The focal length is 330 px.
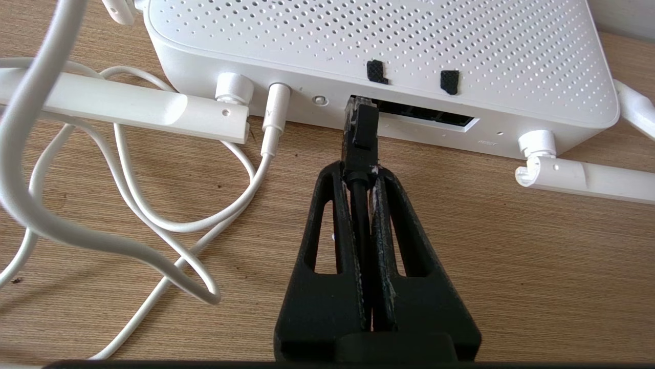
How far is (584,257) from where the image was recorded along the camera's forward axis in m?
0.146

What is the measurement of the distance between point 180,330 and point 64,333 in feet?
0.115

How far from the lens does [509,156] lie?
0.502 feet

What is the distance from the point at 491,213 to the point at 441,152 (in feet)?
0.114

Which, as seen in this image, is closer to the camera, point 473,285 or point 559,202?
point 473,285

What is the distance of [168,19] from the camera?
110 mm

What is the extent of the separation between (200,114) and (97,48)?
0.230ft

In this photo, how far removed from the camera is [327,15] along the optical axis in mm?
120

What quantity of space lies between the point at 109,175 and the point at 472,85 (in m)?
0.140

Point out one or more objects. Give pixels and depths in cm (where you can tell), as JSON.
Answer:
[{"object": "flat white perforated router", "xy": [409, 46], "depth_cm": 12.1}, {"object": "glossy black ethernet cable", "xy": [362, 204]}]

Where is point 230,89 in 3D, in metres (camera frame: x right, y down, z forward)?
(-0.034, -0.034, 0.113)

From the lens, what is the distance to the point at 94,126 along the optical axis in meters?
0.127

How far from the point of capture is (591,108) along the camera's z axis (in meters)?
0.129

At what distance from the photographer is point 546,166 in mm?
129

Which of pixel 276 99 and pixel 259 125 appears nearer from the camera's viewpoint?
pixel 276 99

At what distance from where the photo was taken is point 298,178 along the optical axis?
5.37 inches

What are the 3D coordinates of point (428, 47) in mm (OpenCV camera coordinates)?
(37, -52, 122)

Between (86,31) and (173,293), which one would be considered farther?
(86,31)
